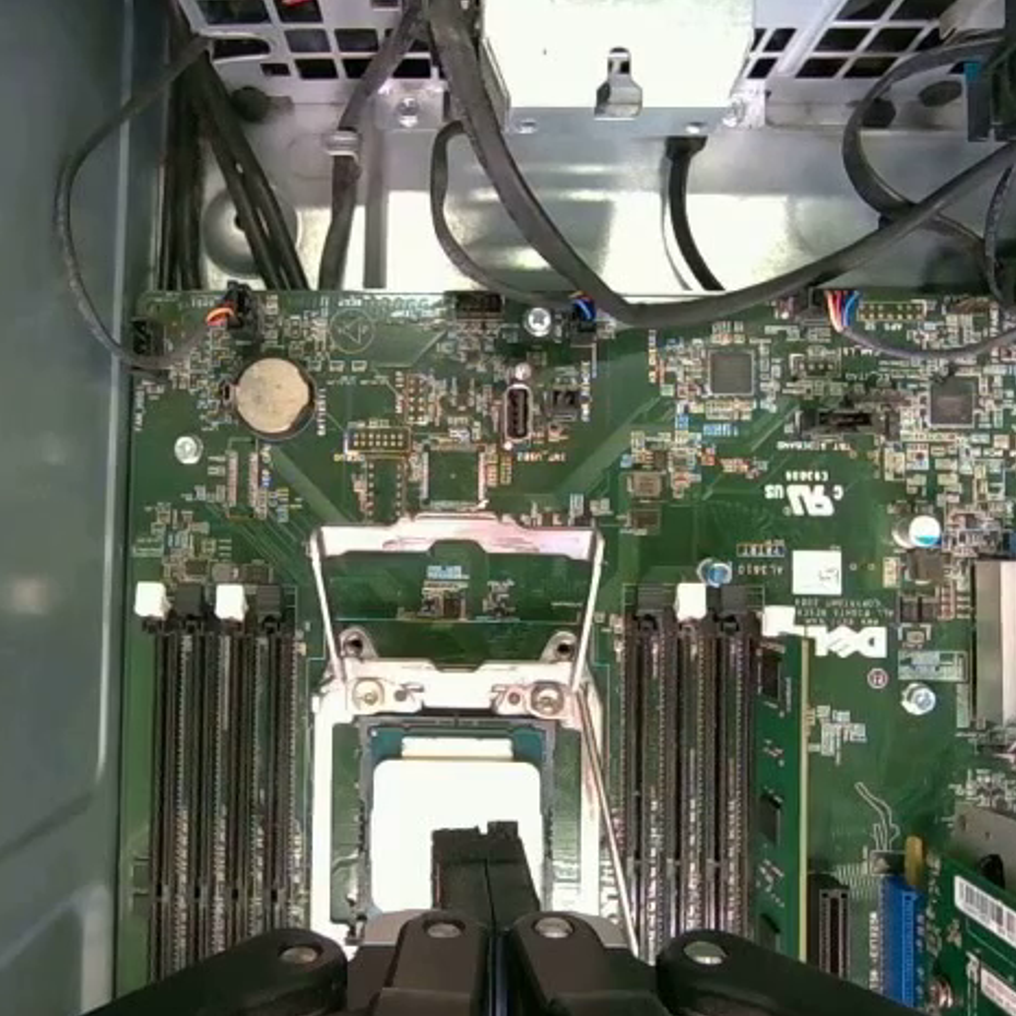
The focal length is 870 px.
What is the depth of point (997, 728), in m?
0.223
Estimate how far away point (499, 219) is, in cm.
25.0
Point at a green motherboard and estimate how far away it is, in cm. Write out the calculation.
Position in the image: (733, 527)
Endpoints: (124, 644), (989, 663)
Span in the image = √((989 − 124)² + (663 − 644)²) = 865 px
Actual span ≈ 22.7 cm
Distance from the camera = focal length × actual span ÷ span in the image = 870 × 22.7 ÷ 865 = 22.8 cm
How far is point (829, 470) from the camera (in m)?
0.229
